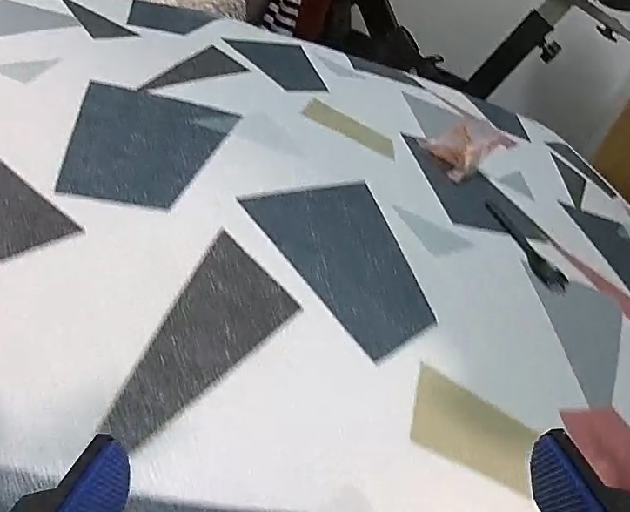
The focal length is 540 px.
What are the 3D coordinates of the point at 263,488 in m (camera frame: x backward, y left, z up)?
(-0.177, 0.019, -0.082)

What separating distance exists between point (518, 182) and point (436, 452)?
0.367m

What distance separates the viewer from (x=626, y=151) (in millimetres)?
744

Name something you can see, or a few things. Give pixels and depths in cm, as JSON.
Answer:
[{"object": "wrapper", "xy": [465, 144], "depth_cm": 45.1}, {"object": "exercise bike", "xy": [548, 4], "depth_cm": 97.2}, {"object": "fork", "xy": [533, 258], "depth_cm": 38.4}]

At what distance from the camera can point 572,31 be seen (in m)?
1.176

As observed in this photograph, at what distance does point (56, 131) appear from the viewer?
0.293 metres

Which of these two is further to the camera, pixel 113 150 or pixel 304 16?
pixel 304 16

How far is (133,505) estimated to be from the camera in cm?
15.4

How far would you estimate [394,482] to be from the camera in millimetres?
198

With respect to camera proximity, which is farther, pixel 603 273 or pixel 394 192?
pixel 603 273

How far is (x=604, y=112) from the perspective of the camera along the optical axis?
1.211m

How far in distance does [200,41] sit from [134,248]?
32.9cm

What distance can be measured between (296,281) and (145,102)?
7.39 inches

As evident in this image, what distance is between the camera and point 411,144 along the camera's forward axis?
1.553 ft

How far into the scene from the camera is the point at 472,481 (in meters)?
0.210

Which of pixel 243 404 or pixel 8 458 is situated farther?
pixel 243 404

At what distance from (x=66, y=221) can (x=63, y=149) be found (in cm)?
6.6

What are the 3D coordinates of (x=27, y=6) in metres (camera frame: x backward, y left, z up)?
(-0.433, 0.283, 0.250)
